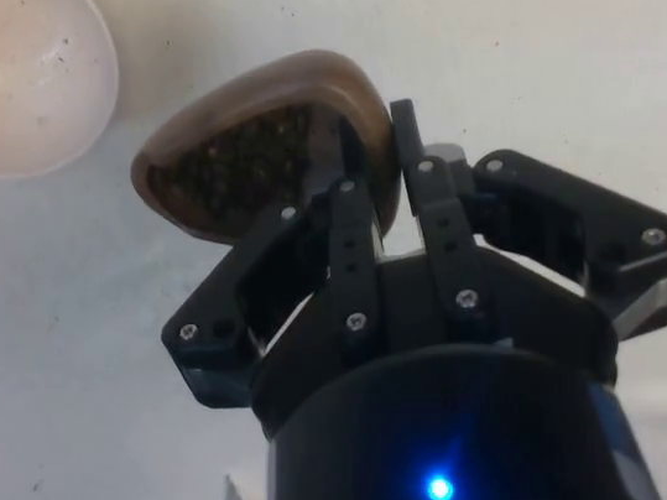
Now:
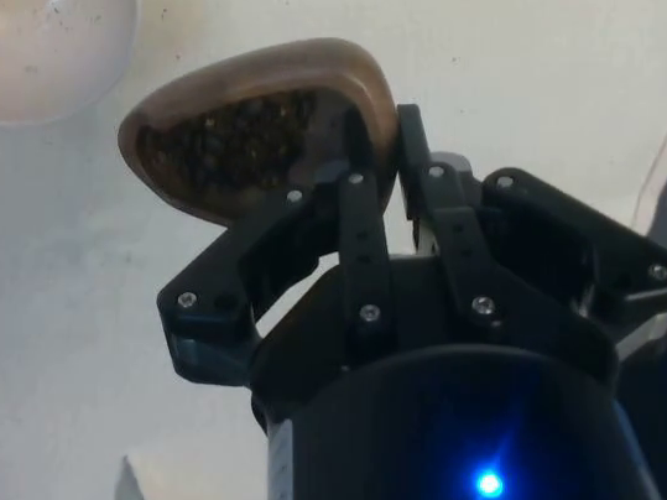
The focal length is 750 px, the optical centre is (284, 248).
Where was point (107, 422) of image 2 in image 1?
[200, 444]
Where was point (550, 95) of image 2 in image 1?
[626, 68]
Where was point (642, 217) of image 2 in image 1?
out of view
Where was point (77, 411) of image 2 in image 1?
[169, 434]
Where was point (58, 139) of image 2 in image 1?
[92, 179]
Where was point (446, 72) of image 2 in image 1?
[490, 59]
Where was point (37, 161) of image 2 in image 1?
[78, 203]
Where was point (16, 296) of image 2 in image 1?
[87, 330]
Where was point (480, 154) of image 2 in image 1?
[552, 142]
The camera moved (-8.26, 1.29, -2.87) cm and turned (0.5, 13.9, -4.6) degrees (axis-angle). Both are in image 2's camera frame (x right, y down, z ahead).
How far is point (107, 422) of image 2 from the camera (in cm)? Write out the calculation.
Same point in image 1: (200, 444)
Lens distortion: small
With the camera's turn undone = (200, 444) rotated by (-0.5, -13.9, 4.6) degrees = (-11, 448)
Disparity in x = -11 - 107 = -118 px
Pixels from centre = -11 - 284 = -295 px
Depth = (focal length * move right - pixels from centre * move ahead) / disparity = (750 * (-8.26) - (-295) * (-2.87)) / (-118) = (-6195 - 846.65) / (-118) = -7041.65 / (-118) = 59.7 cm
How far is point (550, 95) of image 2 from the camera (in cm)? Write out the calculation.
Same point in image 1: (626, 68)
Lens distortion: small
With the camera's turn undone = (626, 68) rotated by (-0.5, -13.9, 4.6) degrees = (436, 107)
Disparity in x = 436 - 550 = -114 px
Pixels from centre = 436 - 284 = 152 px
Depth = (focal length * move right - pixels from centre * move ahead) / disparity = (750 * (-8.26) - 152 * (-2.87)) / (-114) = (-6195 - (-436.24)) / (-114) = -5758.76 / (-114) = 50.5 cm
